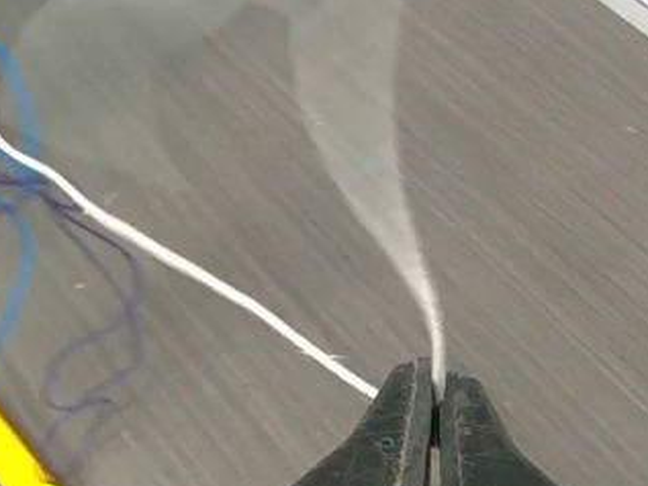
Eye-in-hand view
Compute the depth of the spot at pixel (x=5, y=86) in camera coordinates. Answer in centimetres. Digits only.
67.6
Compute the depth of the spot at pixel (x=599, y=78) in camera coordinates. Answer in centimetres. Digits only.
60.2
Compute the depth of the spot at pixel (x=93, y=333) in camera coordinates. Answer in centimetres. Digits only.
54.7
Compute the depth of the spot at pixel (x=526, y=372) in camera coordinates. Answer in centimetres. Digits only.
48.9
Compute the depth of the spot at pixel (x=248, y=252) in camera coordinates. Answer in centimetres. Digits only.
56.4
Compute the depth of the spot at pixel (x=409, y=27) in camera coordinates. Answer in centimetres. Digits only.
65.6
